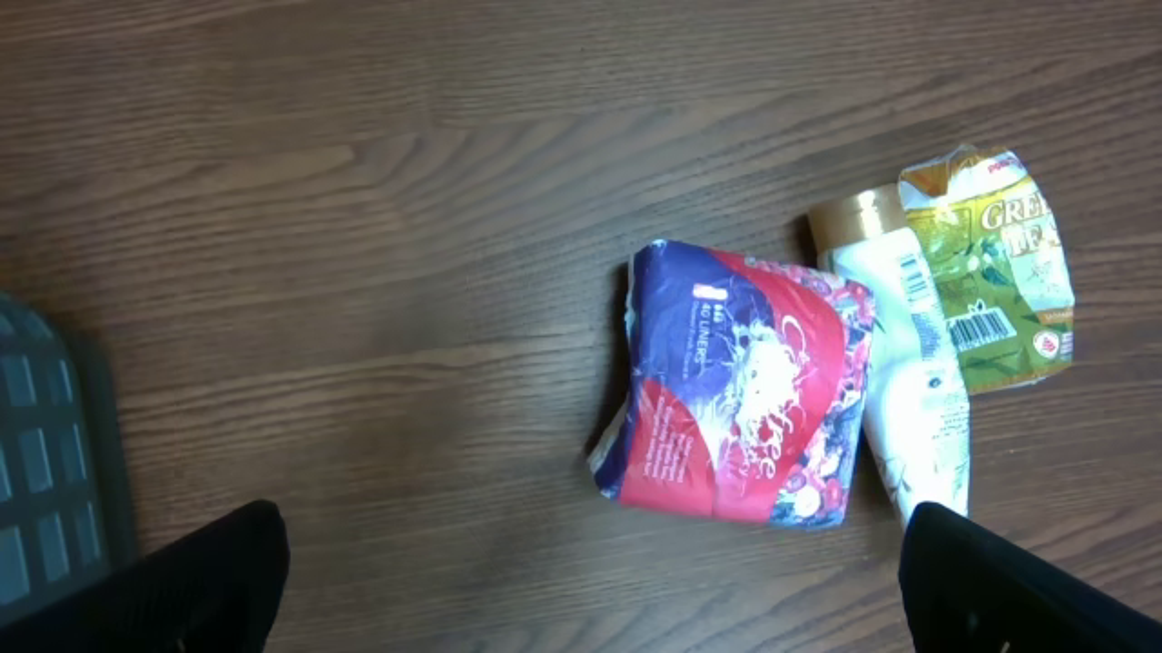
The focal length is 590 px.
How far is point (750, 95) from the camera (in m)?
0.357
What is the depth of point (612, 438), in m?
0.298
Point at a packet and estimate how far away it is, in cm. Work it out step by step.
Location: (974, 202)
Endpoints: (956, 151), (1038, 380)
Apparent span = sqrt((1038 - 956)^2 + (380 - 151)^2) = 243 px
Real span ≈ 12.9 cm
Distance from the camera = focal length * real span / apparent span = 590 * 12.9 / 243 = 31.3 cm
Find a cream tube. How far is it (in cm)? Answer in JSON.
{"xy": [865, 236], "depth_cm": 31.7}
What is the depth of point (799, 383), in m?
0.285
